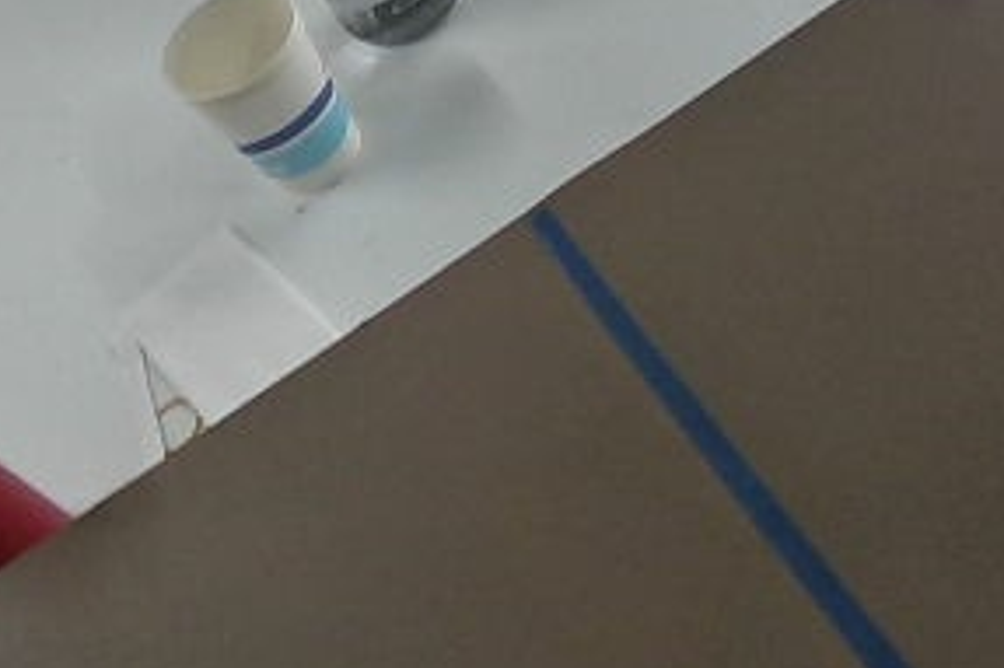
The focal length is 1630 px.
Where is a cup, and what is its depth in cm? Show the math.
Position in the image: (246, 61)
Endpoints: (197, 8), (351, 162)
Apparent size = √((351 − 197)² + (162 − 8)²) = 218 px
True size ≈ 10.4 cm
Distance = focal length × true size / apparent size = 1630 × 10.4 / 218 = 77.8 cm
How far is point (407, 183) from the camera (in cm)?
78.1
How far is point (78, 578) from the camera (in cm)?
59.2
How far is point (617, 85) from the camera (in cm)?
76.2
